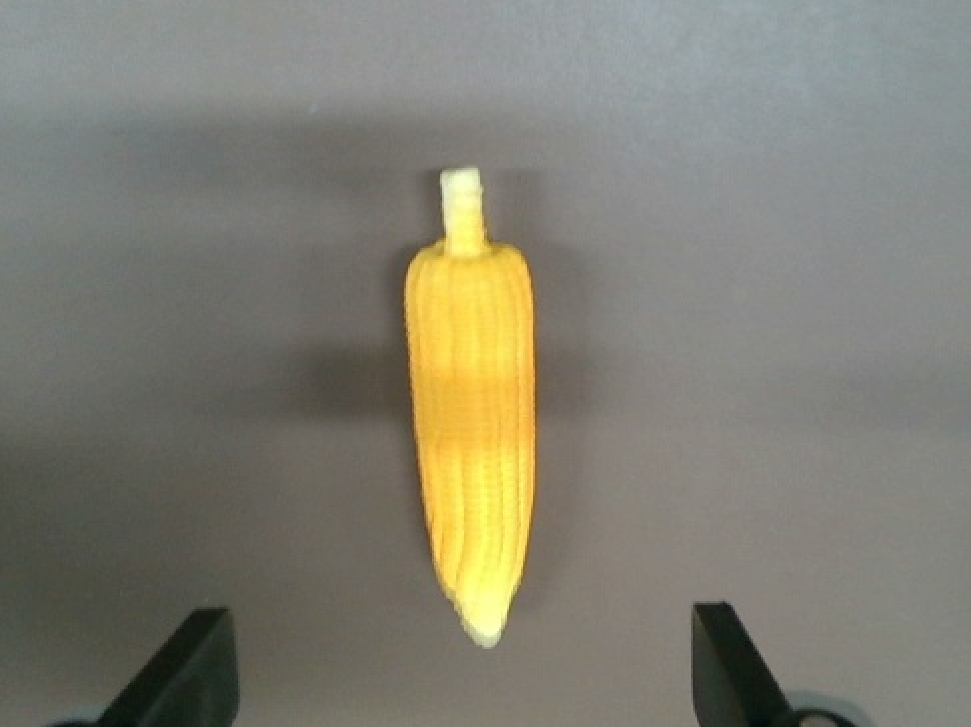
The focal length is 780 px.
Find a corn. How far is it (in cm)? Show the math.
Position in the image: (469, 313)
Endpoints: (416, 409), (534, 405)
Apparent span = √((534 − 416)² + (409 − 405)²) = 118 px
Actual span ≈ 4.6 cm
Distance from the camera = focal length × actual span ÷ apparent span = 780 × 4.6 ÷ 118 = 30.4 cm
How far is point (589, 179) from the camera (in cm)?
30.6
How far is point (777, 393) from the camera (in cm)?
33.2
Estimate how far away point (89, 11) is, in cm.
28.9
